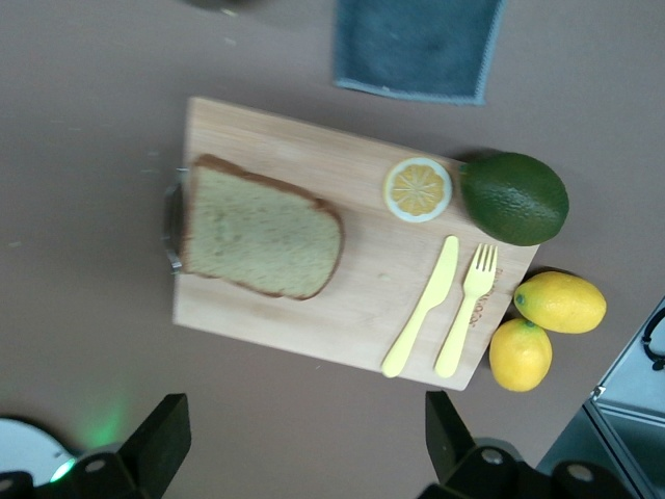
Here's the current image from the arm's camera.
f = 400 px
From the end effector fingertips to the slice at <260, 233> it is 22 cm.
The Euclidean distance from the gripper fingertips to the yellow knife is 25 cm.
To bring the tool in line with the cutting board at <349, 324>, nudge it right.
Looking down the gripper's axis, the fingertips are behind the cutting board by 25 cm.
